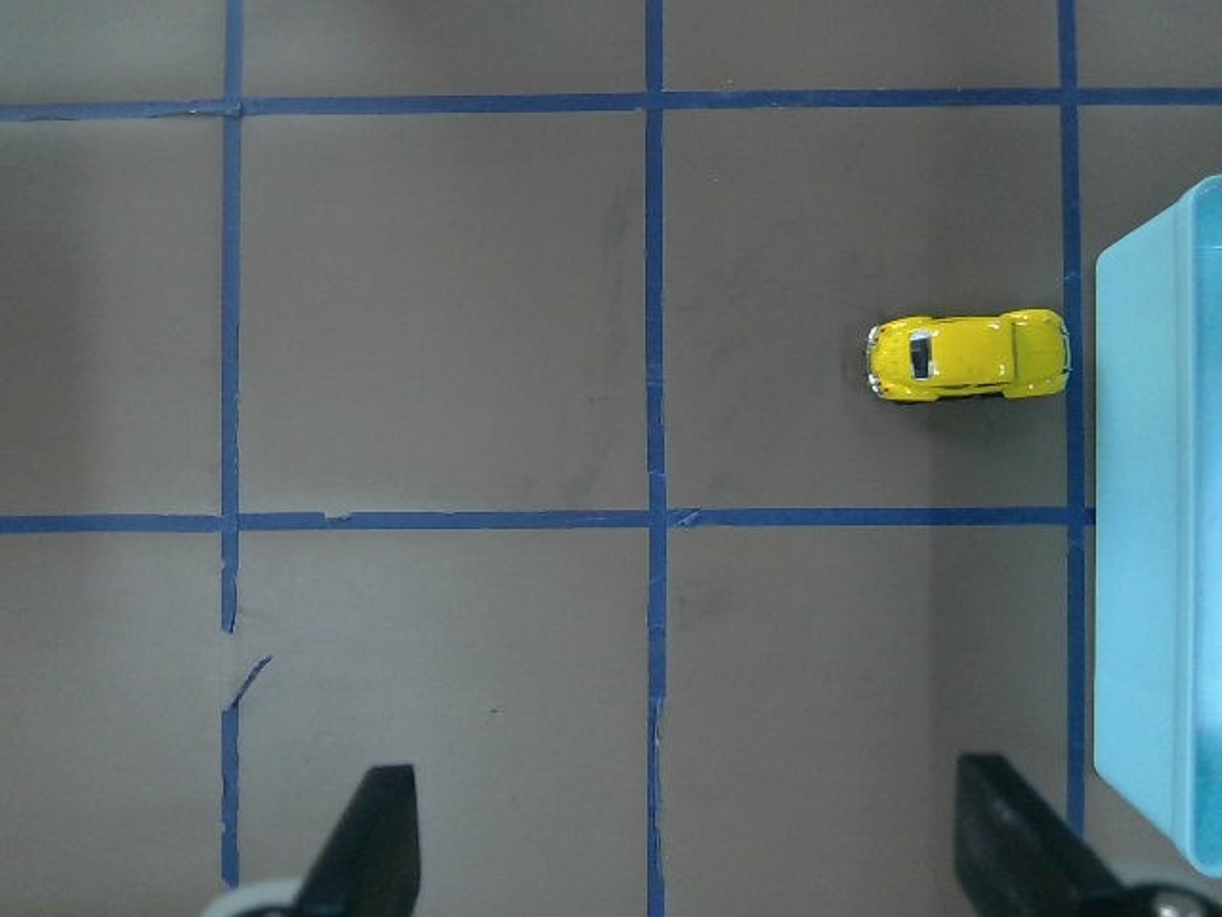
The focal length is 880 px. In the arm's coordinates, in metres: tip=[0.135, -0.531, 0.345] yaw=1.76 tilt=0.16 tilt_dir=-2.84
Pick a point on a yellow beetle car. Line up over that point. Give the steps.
Yellow beetle car: at (1012, 354)
Spot straight below the gripper: (651, 598)
Error right in the image ≈ 0.196 m
Error up in the image ≈ 0.130 m
Image right, in the arm's axes = (cos(yaw), sin(yaw)) = (cos(1.76), sin(1.76)) = (-0.188, 0.982)
Image up, in the arm's axes = (-sin(yaw), cos(yaw)) = (-0.982, -0.188)
Move = error right * image right + error up * image up = 0.196 * (-0.188, 0.982) + 0.130 * (-0.982, -0.188) = (-0.165, 0.168) m
Target = tip + move = (0.135, -0.531) + (-0.165, 0.168) = (-0.030, -0.363) m
Distance to move = sqrt((-0.165)^2 + 0.168^2) = 0.235 m
Already lined up (within 0.02 m)? 0.235 >= 0.02, so no
